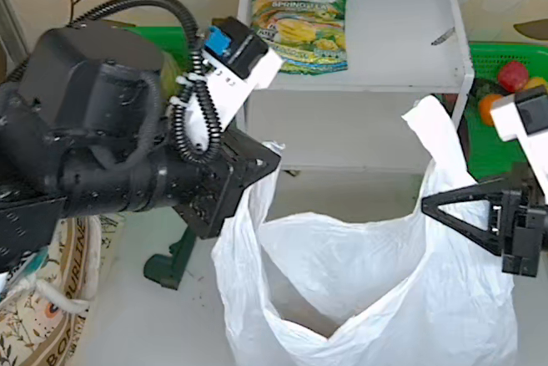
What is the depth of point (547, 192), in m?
0.498
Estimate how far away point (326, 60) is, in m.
0.760
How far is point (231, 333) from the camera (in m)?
0.622
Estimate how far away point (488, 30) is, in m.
1.188
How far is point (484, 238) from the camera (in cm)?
53.6
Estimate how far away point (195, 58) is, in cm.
40.0
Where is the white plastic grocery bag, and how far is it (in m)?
(347, 320), 0.576 m
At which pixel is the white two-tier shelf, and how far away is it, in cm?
(400, 35), 81.5 cm
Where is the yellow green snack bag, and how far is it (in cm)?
(305, 24), 78.3 cm
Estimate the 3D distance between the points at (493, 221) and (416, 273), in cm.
9.3
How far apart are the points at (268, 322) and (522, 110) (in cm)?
30.3
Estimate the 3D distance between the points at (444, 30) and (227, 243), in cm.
45.1
